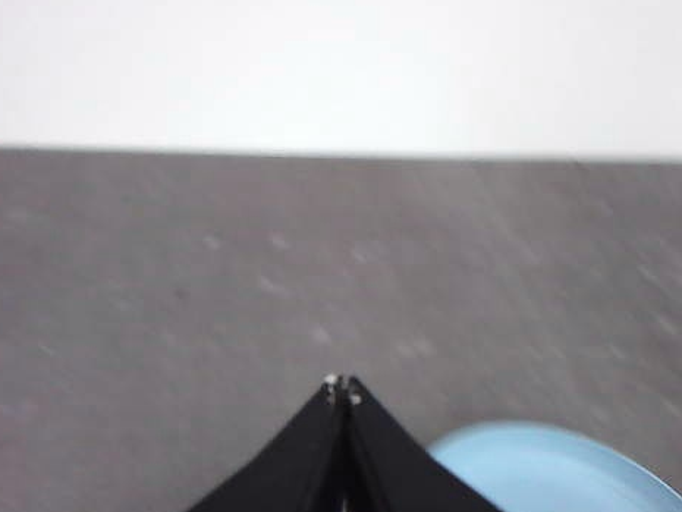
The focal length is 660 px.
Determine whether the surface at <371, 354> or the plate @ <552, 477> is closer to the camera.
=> the plate @ <552, 477>
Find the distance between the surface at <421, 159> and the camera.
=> 84.6cm
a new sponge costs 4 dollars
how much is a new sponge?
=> a new sponge costs 4 dollars.
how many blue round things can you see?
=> just one
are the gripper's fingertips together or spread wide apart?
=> together
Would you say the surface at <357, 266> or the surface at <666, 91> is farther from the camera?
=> the surface at <666, 91>
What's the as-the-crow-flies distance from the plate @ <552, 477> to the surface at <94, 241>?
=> 44.7cm
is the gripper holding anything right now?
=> no, nothing
